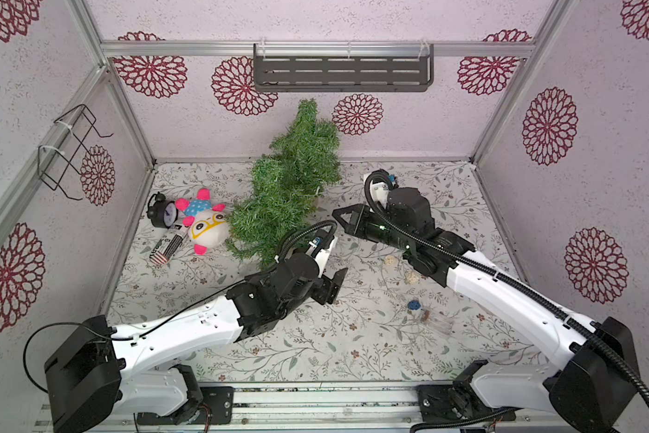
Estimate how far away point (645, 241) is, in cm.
67.9
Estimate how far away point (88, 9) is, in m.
0.873
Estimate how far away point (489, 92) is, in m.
1.083
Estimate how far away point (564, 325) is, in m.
0.437
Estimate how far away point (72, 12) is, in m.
0.850
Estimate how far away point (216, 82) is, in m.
1.043
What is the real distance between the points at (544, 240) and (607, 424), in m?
0.643
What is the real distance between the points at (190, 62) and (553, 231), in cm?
110.1
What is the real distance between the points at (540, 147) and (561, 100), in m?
0.140
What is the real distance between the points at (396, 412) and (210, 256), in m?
0.601
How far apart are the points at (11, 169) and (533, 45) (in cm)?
127.9
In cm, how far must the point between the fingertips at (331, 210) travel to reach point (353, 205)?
6.6
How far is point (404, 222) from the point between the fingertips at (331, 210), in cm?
20.1
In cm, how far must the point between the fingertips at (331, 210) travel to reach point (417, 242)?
22.1
